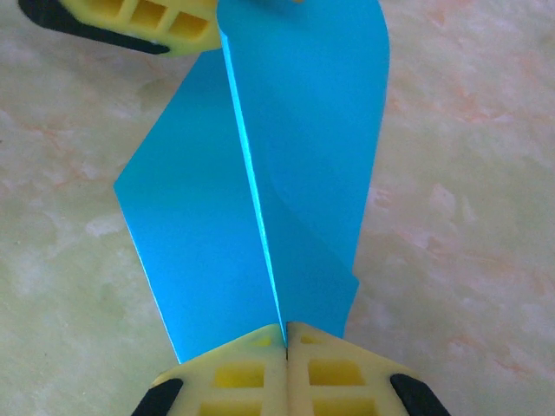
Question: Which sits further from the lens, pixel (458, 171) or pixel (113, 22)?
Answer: pixel (458, 171)

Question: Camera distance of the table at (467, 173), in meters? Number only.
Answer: 0.170

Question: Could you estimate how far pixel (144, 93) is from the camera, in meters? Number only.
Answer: 0.153

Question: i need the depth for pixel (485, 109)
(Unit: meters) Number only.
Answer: 0.194

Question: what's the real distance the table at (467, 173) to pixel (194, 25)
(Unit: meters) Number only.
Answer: 0.143

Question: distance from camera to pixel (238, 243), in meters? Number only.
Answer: 0.130

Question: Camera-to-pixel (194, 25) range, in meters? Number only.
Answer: 0.104

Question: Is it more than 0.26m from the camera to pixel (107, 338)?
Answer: No

